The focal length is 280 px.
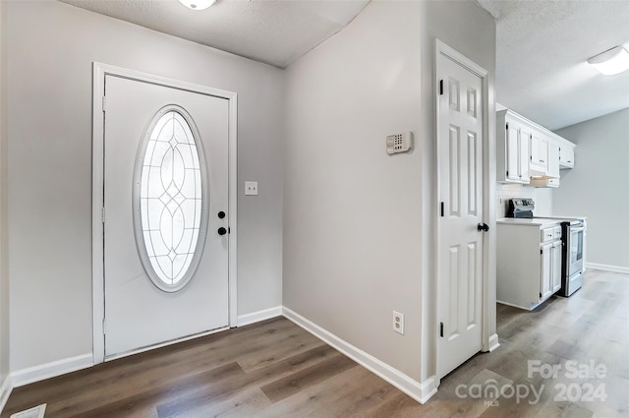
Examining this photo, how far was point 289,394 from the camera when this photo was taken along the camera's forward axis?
171 centimetres

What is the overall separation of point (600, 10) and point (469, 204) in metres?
1.84

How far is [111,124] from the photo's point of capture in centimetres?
207

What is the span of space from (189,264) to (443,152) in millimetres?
2166

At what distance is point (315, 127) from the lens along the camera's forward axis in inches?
98.7

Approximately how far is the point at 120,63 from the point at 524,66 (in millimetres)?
3786

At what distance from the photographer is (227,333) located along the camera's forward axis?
98.6 inches

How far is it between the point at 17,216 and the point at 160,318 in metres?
1.17

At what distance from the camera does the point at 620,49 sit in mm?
2625

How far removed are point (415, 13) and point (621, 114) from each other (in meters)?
5.52

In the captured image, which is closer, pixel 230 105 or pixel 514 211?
pixel 230 105

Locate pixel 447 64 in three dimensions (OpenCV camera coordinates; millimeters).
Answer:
(875, -949, 1820)

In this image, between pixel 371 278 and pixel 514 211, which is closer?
pixel 371 278

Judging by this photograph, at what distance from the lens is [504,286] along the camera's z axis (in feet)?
10.8

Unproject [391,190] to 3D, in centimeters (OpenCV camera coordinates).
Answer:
(51, -12, 183)

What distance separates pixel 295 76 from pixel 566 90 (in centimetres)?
361

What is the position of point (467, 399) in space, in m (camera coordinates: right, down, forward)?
(0.91, 1.14, 1.66)

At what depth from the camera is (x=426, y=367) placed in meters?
1.69

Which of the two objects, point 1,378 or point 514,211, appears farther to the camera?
point 514,211

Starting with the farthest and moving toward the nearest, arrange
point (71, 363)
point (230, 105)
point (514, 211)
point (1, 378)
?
point (514, 211)
point (230, 105)
point (71, 363)
point (1, 378)

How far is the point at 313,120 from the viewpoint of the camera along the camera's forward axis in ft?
8.32

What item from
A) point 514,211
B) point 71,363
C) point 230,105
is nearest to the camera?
point 71,363

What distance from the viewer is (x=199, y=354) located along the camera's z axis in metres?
2.16
